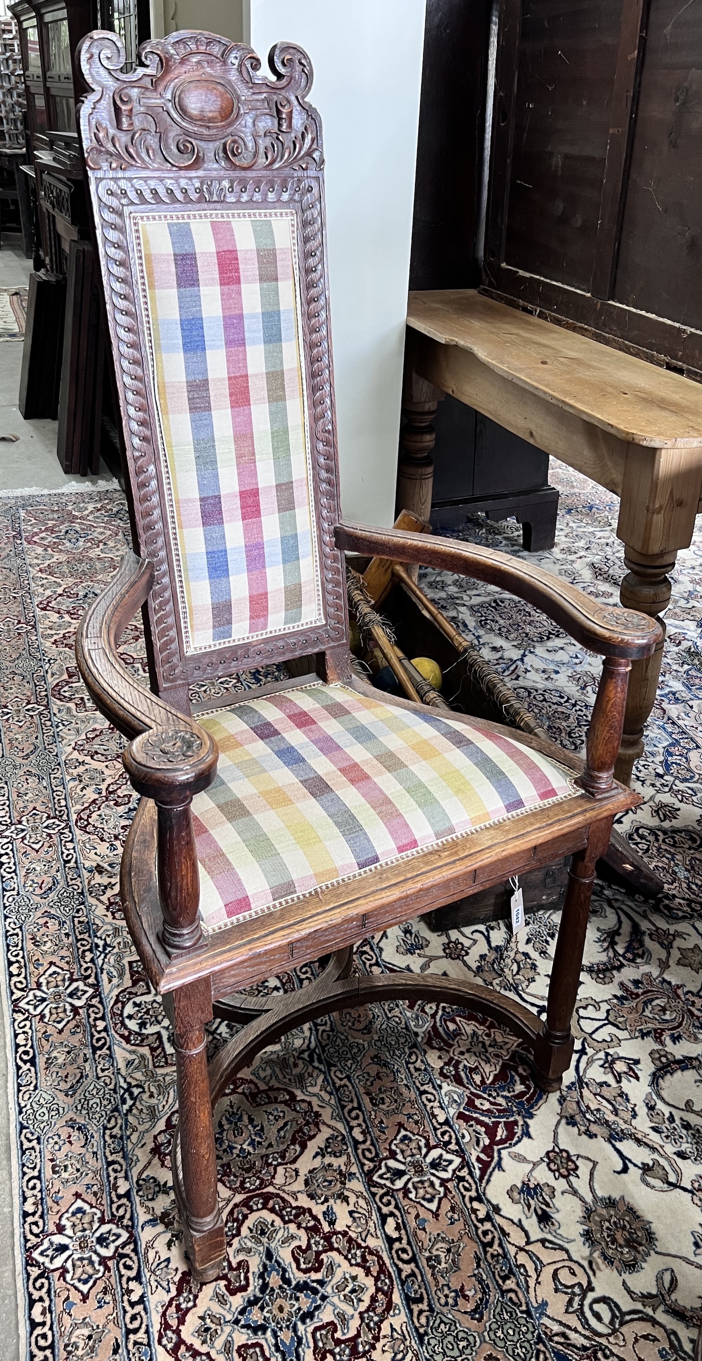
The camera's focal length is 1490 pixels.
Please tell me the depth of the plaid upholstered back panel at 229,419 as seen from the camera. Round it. 1.8m
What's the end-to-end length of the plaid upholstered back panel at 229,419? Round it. 0.5m
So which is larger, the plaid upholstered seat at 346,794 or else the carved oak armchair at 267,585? the carved oak armchair
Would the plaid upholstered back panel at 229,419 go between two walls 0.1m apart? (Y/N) N
